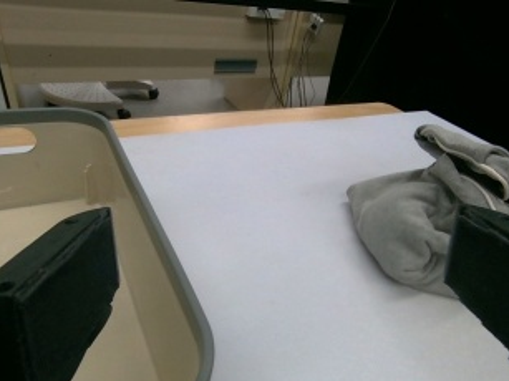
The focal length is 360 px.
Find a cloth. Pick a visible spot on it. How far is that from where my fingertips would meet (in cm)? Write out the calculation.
Where the fingertips would meet: pixel (276, 219), depth ≈ 11.2 cm
Cloth: pixel (415, 212), depth ≈ 29.1 cm
Ahead = object depth − fingertip depth = 29.1 − 11.2 = 17.9 cm
Right of the fingertips ≈ 13.0 cm
Down from the fingertips ≈ 0.5 cm
Straight-line distance = √(ahead² + right² + down²) = √(17.9² + 13.0² + 0.5²) = 22.1 cm
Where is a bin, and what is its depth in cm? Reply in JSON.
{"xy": [158, 241], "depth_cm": 18.7}
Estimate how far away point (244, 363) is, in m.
0.227
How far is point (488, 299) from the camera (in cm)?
7.9
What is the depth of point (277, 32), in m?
1.572
